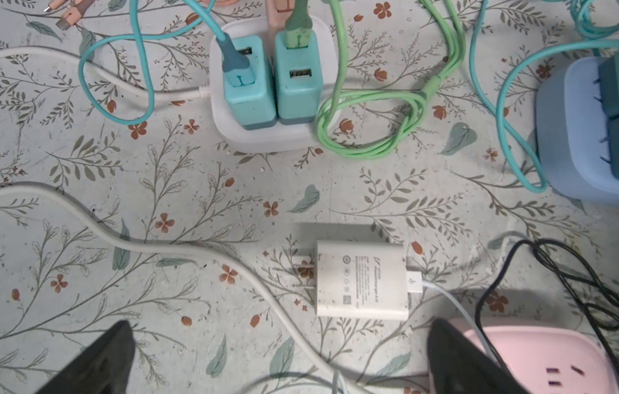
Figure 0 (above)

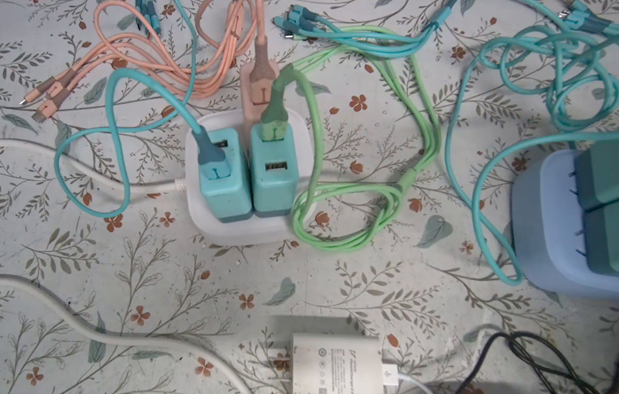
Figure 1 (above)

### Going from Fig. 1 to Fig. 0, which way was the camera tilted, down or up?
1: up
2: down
2

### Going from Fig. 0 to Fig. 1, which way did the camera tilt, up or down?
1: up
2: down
1

